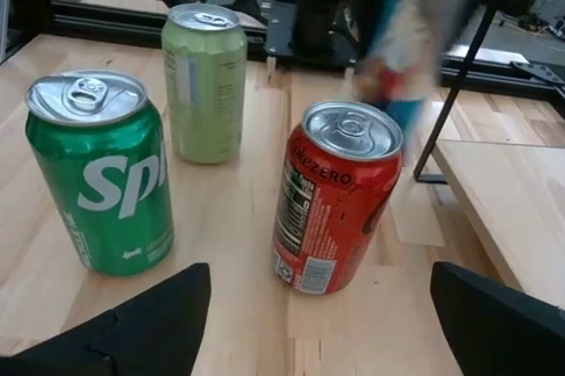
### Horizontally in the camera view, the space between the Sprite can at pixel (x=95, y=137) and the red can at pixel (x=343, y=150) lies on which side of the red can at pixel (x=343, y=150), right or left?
left

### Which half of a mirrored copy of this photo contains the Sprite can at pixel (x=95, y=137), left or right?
right

